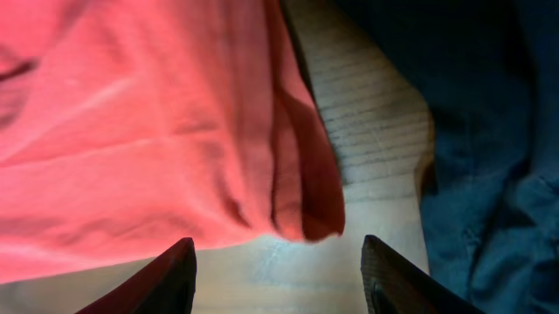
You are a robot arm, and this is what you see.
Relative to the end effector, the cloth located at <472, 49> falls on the right.
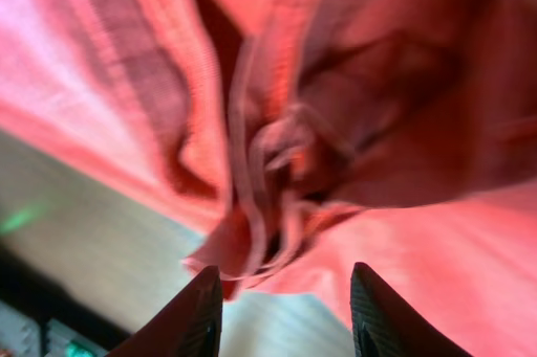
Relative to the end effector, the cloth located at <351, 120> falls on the right.
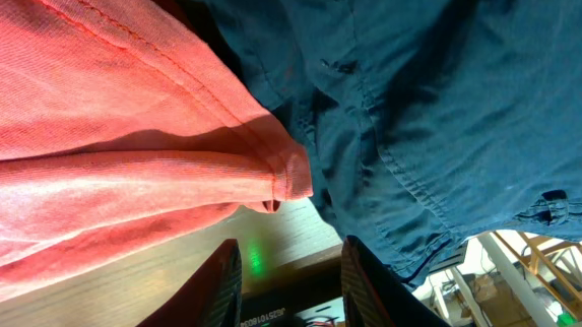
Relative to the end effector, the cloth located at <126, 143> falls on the left.
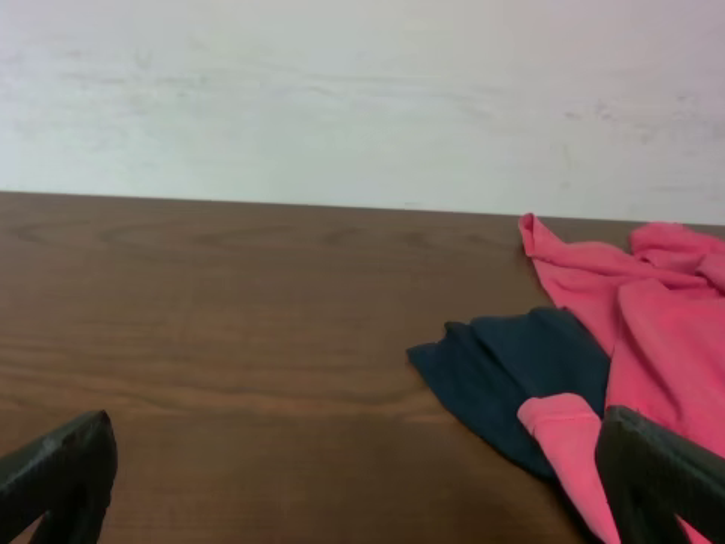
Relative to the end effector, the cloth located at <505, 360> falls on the right.
